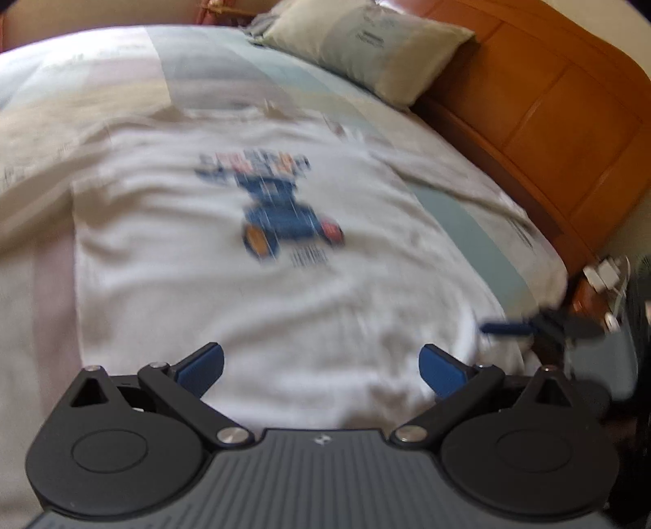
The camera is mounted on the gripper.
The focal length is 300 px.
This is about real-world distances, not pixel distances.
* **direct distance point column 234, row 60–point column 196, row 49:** 148 mm.
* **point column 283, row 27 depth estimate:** 809 mm.
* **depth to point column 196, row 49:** 627 mm.
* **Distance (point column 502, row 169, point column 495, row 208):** 231 mm.
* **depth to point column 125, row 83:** 385 mm.
